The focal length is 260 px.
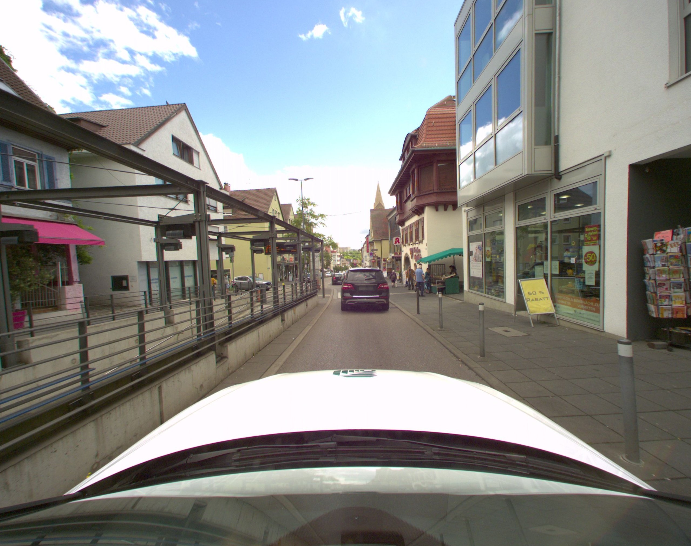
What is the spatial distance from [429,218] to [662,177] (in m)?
12.8

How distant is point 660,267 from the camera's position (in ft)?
13.6

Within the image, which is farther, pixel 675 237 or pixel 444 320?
pixel 444 320

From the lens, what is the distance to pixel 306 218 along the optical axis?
68.5 feet

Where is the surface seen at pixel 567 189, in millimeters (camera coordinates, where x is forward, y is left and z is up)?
(5729, -4967, 1834)

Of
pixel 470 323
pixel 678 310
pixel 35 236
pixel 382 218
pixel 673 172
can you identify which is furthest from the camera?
pixel 382 218

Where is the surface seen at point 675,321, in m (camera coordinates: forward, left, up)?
(4.60, -5.93, -0.86)

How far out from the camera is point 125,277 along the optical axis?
577 inches

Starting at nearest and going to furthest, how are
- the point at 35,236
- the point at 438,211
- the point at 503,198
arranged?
the point at 35,236, the point at 503,198, the point at 438,211

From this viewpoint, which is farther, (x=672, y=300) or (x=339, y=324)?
(x=339, y=324)

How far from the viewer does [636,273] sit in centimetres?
456

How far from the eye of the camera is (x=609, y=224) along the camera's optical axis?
4.81 m

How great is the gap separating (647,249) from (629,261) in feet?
1.18

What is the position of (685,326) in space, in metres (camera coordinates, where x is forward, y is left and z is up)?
(4.40, -5.87, -0.90)

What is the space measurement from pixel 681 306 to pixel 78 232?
17.7m

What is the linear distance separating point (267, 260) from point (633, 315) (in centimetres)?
3377

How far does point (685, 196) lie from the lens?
4461mm

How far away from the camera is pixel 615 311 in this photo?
481cm

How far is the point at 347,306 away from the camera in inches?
404

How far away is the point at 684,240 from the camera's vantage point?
13.6 ft

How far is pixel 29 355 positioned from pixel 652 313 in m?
9.80

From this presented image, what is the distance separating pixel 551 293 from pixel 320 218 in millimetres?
16876
